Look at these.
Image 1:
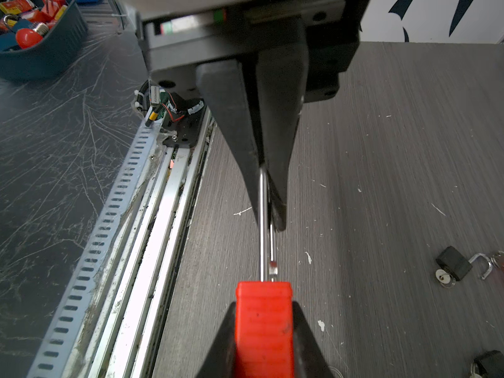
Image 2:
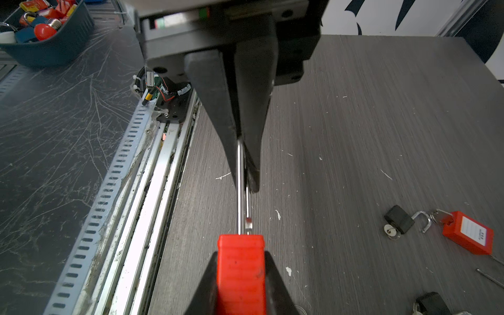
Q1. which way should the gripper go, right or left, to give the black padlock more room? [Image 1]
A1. left

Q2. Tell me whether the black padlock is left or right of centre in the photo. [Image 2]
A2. right

